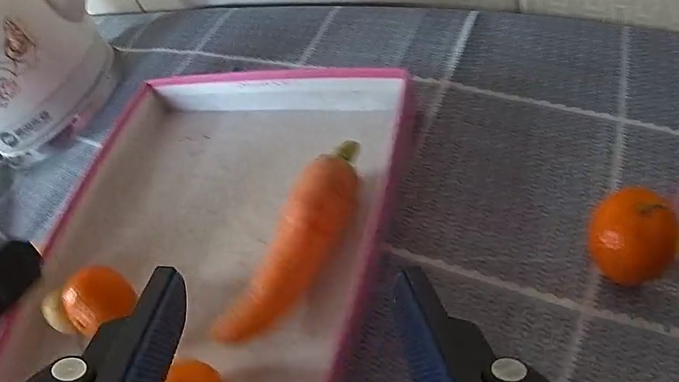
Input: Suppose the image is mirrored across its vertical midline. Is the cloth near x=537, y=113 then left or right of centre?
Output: Left
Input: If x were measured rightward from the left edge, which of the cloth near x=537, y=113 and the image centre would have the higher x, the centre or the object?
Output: The object
